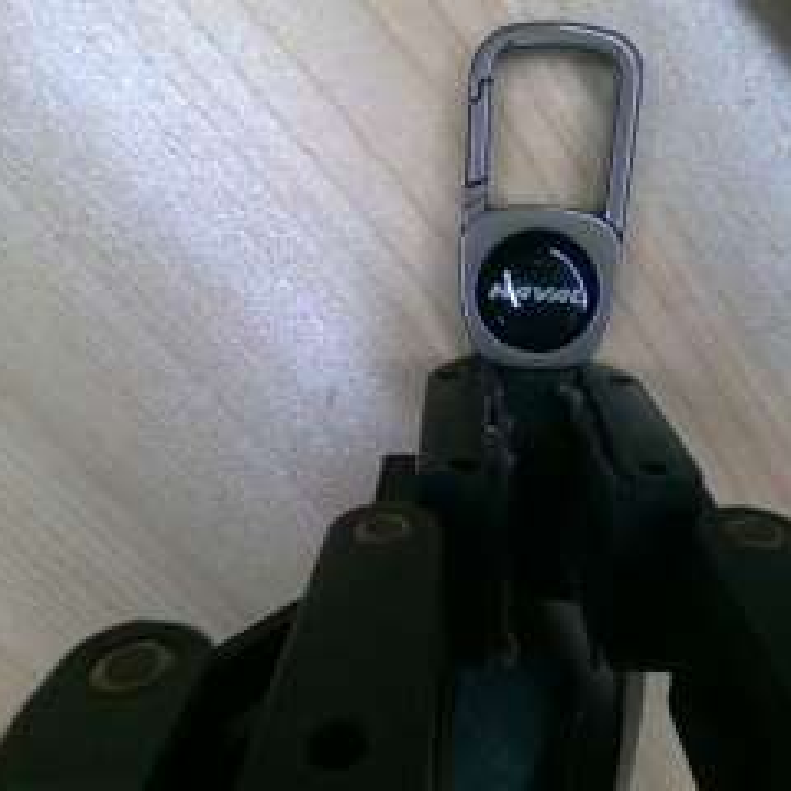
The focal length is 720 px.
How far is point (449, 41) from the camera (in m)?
0.092
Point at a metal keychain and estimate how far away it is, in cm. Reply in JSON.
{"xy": [538, 252], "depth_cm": 8.0}
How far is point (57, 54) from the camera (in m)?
0.092
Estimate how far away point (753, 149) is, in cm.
9.5
